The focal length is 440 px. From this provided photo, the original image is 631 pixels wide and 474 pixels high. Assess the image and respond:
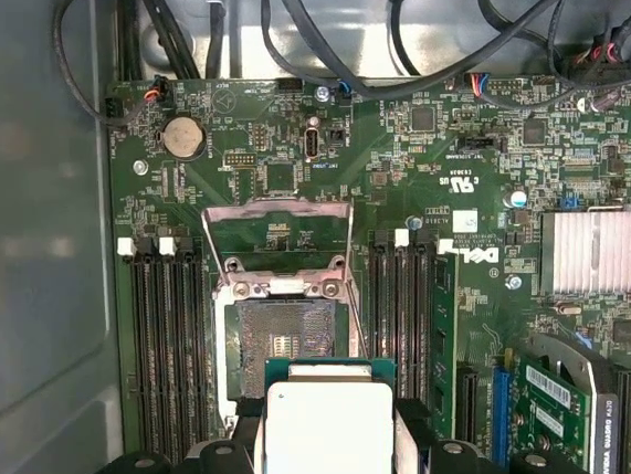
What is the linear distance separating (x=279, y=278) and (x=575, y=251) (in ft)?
0.497

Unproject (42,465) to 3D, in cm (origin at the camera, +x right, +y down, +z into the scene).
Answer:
(-10.9, 9.1, 16.7)

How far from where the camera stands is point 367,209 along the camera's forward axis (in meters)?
0.231

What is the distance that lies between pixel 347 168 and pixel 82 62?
13.8 centimetres

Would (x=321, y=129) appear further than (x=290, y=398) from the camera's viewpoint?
Yes

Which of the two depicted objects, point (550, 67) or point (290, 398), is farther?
point (550, 67)

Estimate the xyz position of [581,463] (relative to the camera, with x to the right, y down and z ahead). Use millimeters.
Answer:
(103, 88, 168)

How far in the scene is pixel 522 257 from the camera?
0.235 meters

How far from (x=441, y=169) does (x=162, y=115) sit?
14.8 cm

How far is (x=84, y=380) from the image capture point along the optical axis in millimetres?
200

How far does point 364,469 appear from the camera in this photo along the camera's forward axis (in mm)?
142

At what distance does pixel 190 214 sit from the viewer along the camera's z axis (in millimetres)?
229

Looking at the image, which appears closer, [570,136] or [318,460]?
[318,460]

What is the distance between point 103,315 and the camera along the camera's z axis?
0.725 feet

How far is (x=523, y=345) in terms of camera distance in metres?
0.236

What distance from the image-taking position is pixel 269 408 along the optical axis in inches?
5.52

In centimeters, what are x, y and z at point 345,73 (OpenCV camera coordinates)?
(1.3, -7.1, 19.2)

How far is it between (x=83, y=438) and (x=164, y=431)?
0.148ft

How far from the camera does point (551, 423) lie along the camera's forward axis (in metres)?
0.187

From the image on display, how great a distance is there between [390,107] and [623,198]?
0.133 m

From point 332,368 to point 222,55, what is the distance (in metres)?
0.179
